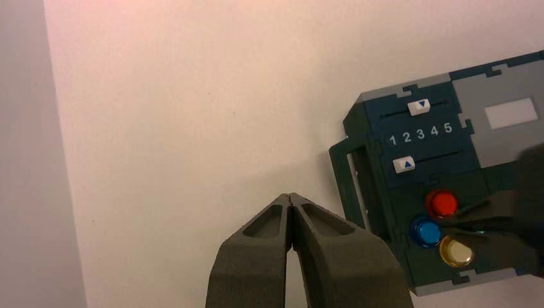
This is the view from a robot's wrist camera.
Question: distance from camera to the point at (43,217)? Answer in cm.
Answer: 37.5 centimetres

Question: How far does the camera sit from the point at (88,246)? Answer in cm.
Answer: 41.1 centimetres

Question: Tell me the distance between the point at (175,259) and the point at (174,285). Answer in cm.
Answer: 3.6 centimetres

